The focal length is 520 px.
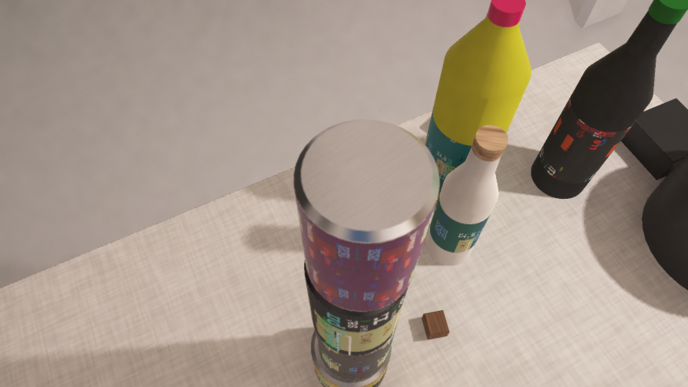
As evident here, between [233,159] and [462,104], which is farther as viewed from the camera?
[233,159]

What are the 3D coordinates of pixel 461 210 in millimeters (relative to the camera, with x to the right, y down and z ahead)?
(124, 18, 547)

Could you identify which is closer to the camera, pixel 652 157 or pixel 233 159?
pixel 652 157

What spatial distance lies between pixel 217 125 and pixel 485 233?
147.6 cm

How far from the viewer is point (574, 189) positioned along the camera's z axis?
0.694m

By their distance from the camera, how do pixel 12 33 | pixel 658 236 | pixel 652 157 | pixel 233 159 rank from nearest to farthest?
pixel 658 236, pixel 652 157, pixel 233 159, pixel 12 33

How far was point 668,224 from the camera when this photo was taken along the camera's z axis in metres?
0.635

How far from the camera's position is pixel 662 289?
649 mm

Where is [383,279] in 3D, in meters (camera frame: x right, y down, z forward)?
(0.022, 0.048, 0.288)

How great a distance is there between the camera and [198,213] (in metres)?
0.703

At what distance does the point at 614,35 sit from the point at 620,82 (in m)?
1.976

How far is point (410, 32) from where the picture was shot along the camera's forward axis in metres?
2.230

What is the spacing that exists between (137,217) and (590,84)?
155.4 cm

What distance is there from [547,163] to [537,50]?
1.686 metres

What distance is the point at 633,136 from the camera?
0.742 meters

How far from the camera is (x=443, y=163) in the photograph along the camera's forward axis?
0.616 m

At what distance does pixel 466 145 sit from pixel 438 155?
49 mm

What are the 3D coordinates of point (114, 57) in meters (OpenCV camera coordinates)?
(-0.954, -0.566, 2.150)

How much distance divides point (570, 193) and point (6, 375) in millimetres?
732

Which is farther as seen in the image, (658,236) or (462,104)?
(658,236)

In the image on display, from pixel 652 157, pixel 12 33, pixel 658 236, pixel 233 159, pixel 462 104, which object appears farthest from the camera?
pixel 12 33

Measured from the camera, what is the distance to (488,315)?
63.1 cm

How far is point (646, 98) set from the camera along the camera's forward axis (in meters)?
0.554
